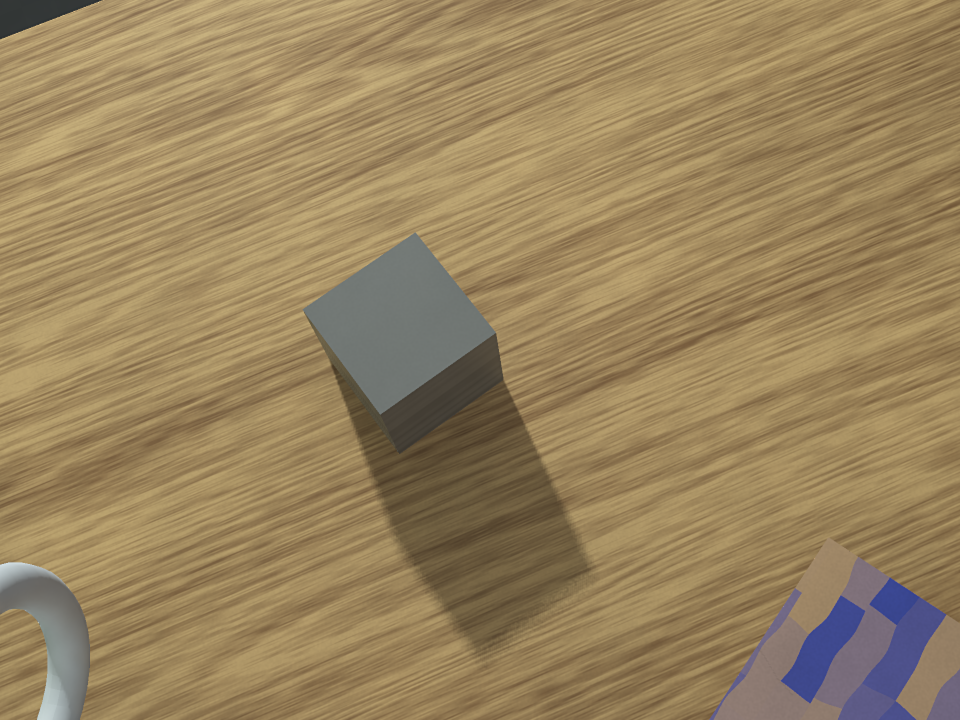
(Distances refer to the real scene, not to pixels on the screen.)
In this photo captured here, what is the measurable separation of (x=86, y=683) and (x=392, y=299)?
0.121 m

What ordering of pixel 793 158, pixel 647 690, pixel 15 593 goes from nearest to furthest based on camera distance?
pixel 15 593
pixel 647 690
pixel 793 158

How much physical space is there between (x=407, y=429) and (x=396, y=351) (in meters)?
0.026

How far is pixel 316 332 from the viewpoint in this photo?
326 mm

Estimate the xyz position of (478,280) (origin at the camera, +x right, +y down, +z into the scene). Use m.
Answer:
(0.000, -0.023, 0.357)

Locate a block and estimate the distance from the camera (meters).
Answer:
(407,342), 0.313 meters

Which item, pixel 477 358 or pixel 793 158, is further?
pixel 793 158

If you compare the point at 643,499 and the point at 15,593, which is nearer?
the point at 15,593

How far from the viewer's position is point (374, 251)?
0.363 m

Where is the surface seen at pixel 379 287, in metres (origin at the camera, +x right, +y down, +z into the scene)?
(-0.026, -0.019, 0.319)

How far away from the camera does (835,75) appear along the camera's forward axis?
1.221 feet

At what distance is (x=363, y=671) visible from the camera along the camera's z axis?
0.321 meters

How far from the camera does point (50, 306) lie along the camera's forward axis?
364 millimetres

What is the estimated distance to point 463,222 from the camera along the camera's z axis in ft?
1.194

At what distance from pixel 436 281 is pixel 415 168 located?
6.6 cm

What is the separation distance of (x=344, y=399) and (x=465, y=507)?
1.85 inches

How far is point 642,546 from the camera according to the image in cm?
32.7

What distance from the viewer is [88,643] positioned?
0.296 metres
